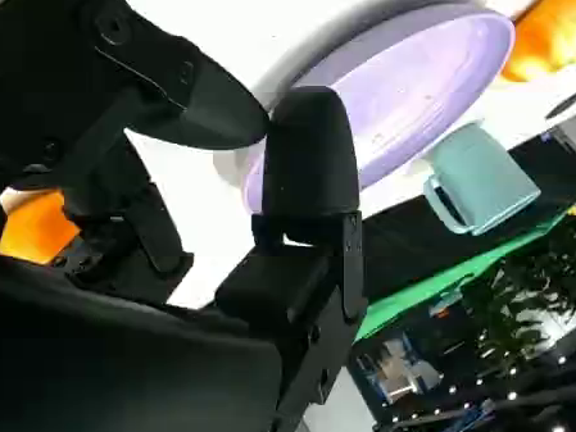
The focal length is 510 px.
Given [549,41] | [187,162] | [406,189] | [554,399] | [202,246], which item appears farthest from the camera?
[554,399]

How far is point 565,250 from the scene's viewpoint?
3.798 metres

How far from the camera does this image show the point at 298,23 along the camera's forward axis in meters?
0.229

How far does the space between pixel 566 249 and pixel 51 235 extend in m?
4.207

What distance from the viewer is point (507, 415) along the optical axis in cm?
418.8

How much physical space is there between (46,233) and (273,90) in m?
0.132

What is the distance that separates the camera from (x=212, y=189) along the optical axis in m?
0.329

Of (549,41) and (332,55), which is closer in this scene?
(332,55)

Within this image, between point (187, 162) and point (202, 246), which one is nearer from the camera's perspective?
point (187, 162)

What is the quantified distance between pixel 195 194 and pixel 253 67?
109mm

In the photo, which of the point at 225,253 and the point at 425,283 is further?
the point at 425,283

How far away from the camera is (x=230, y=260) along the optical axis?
0.481m

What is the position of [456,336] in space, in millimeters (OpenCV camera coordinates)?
(1328, 956, 3956)

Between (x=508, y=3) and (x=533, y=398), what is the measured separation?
176.43 inches

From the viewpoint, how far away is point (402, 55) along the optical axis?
30.0cm

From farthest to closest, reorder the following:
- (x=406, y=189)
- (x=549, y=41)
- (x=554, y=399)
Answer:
(x=554, y=399), (x=406, y=189), (x=549, y=41)

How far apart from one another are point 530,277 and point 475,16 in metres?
4.188

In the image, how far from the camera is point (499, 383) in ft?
13.806

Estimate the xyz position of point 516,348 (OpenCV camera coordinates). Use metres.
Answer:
(1.830, 1.062, 3.995)

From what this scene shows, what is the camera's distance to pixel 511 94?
497 millimetres

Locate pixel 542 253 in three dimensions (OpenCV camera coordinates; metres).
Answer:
(1.993, 0.293, 3.917)

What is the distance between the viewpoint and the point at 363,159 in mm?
404

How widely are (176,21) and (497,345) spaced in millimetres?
4357
